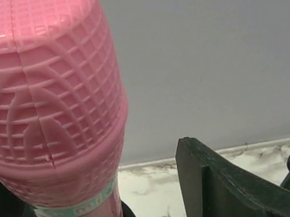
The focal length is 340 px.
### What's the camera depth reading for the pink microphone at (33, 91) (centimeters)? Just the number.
6.7

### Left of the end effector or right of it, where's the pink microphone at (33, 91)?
left

